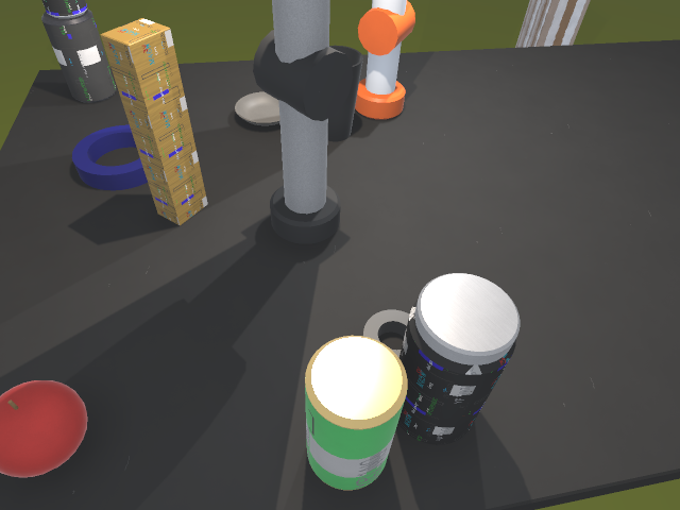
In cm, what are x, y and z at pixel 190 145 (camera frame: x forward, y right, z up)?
(52.1, -16.3, 12.0)

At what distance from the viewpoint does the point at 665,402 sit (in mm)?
434

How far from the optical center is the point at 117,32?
0.423 meters

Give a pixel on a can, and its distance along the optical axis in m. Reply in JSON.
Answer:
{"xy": [81, 56], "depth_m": 0.687}

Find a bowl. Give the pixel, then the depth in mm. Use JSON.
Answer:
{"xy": [258, 108], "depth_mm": 741}

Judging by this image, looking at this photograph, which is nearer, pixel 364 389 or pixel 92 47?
pixel 364 389

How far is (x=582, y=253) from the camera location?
559mm

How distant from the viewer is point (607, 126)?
75.3cm

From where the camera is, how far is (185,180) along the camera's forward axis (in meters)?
0.538

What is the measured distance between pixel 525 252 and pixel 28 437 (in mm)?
505

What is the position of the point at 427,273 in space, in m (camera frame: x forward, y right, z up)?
(0.528, 0.097, -0.021)

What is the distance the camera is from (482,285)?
33.4 centimetres

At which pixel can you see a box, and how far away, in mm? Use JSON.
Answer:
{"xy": [157, 115], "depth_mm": 466}

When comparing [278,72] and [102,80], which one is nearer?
[278,72]

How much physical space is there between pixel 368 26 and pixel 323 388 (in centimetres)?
53.2

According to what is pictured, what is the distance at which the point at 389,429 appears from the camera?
0.305 meters

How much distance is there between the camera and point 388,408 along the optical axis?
0.290 metres

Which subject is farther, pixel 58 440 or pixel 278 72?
pixel 278 72

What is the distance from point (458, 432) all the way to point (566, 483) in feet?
0.314

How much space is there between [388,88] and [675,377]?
20.28 inches
